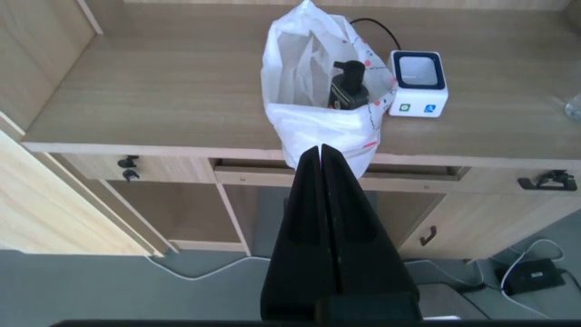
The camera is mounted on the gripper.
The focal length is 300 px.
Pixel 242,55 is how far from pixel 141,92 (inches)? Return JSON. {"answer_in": 9.1}
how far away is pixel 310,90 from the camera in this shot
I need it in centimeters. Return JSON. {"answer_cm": 61.1}
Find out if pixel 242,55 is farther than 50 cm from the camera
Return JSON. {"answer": true}
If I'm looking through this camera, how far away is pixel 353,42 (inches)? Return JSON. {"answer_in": 22.5}
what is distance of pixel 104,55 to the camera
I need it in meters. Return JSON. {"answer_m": 0.693}
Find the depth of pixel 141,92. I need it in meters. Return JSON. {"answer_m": 0.624}
